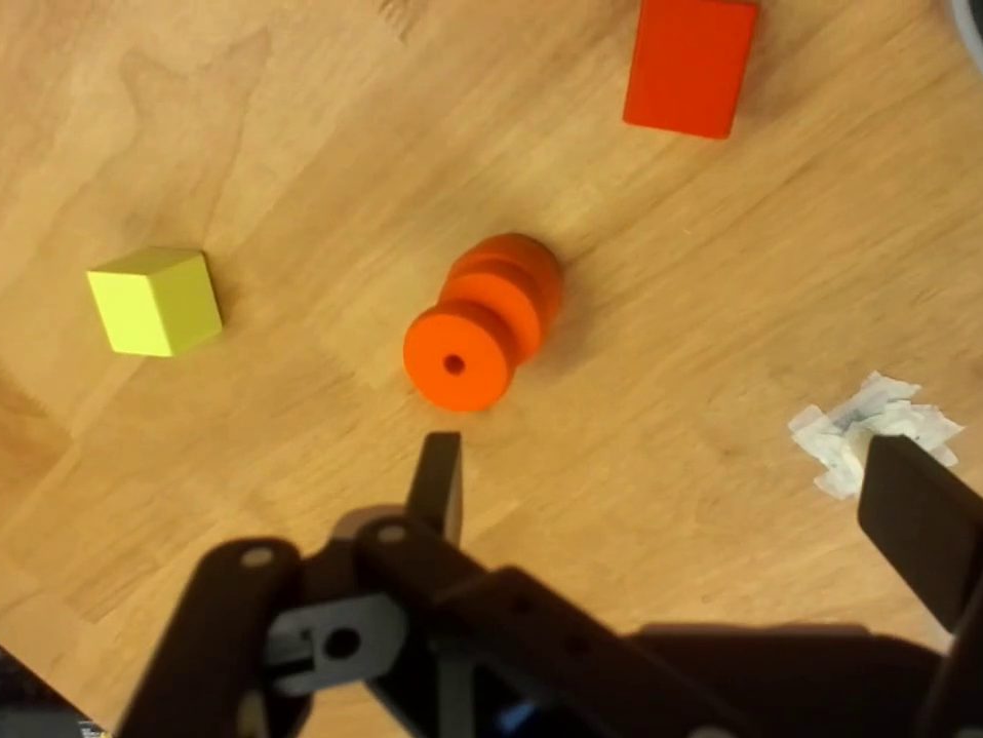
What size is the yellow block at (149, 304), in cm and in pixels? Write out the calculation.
Actual size ~ 4.3 cm
Edges: (102, 321), (211, 284)
Size in pixels = sqrt((211 - 102)**2 + (321 - 284)**2) = 115 px
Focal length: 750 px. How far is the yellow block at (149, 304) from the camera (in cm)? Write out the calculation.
Distance from the camera = focal length * actual size / size in pixels = 750 * 4.3 / 115 = 28.0 cm
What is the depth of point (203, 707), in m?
0.081
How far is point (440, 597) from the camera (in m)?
0.095
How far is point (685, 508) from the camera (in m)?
0.294
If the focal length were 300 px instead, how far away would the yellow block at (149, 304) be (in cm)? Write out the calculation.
Distance from the camera = focal length * actual size / size in pixels = 300 * 4.3 / 115 = 11.2 cm
